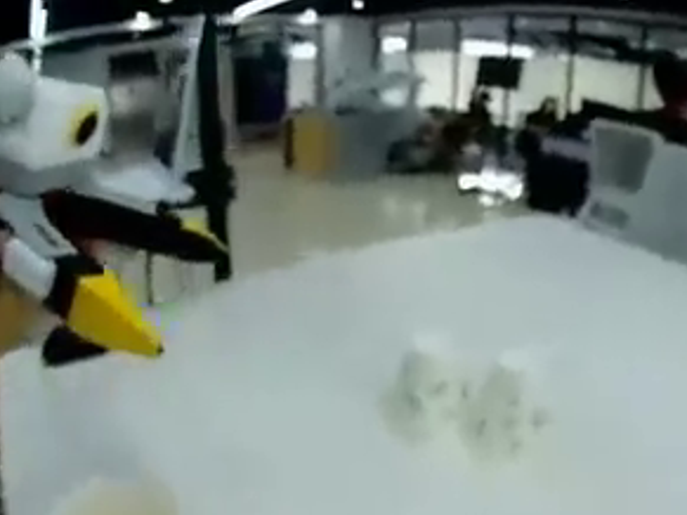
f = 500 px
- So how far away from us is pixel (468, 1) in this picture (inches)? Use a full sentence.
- From where the picture was taken, pixel (468, 1) is about 194.9in away.
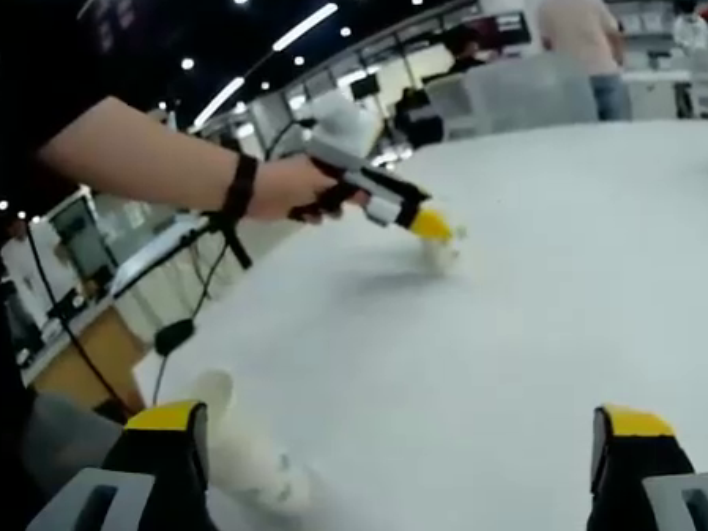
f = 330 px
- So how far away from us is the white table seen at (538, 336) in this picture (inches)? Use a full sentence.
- From where the picture was taken, the white table seen at (538, 336) is about 10.0in away.
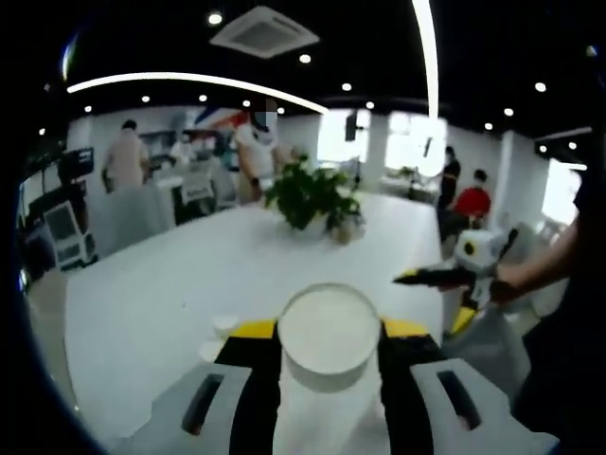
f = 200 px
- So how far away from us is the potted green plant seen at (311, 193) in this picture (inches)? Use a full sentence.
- From where the picture was taken, the potted green plant seen at (311, 193) is about 28.5in away.
